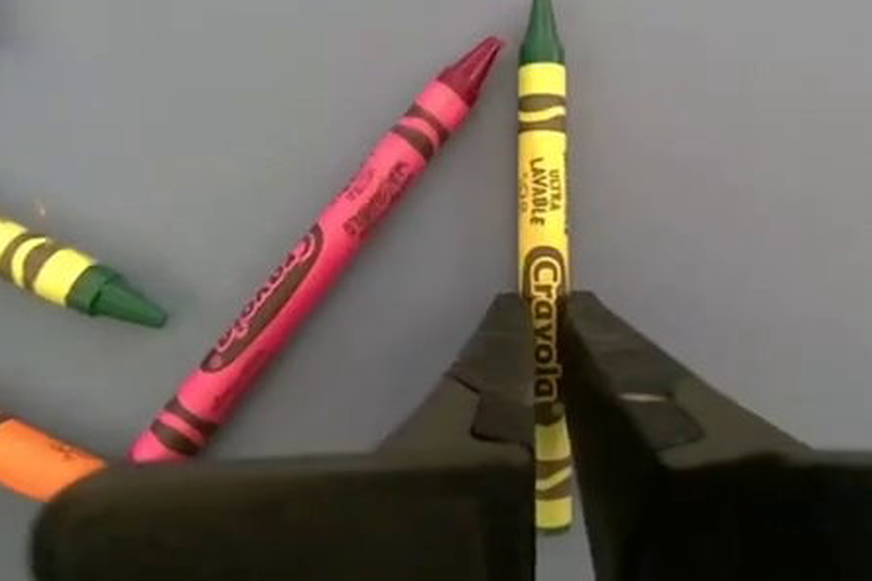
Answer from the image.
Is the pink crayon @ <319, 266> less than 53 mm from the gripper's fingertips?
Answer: yes
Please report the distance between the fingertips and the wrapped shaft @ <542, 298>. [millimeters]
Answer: Close to 8 mm.
